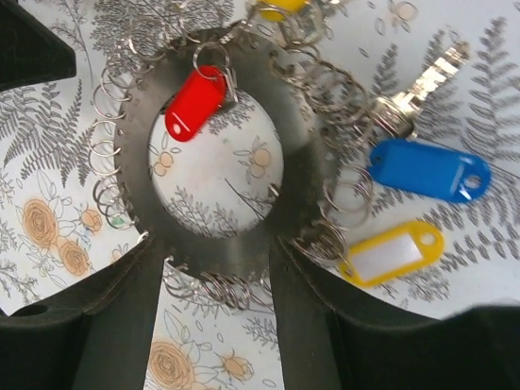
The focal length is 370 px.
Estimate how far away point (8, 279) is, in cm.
32.5
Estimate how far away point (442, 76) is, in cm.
15.4
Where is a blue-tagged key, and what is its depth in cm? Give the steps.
Position in the image: (422, 169)
Opposite edges: (423, 194), (435, 146)
Apparent size = sqrt((435 - 423)^2 + (194 - 146)^2) = 49 px
Real size: about 2.1 cm
Depth = focal length * real size / apparent size = 370 * 2.1 / 49 = 15.9 cm
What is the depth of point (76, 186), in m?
0.263
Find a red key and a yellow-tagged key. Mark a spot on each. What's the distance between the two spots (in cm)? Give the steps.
Red key: pixel (202, 95), depth: about 19.6 cm
Yellow-tagged key: pixel (411, 246), depth: about 17.1 cm
Difference across the image: about 12.5 cm
Depth difference = 19.6 - 17.1 = 2.5 cm
Total distance = sqrt(difference across the image^2 + depth difference^2) = sqrt(12.5^2 + 2.5^2) = 12.7 cm
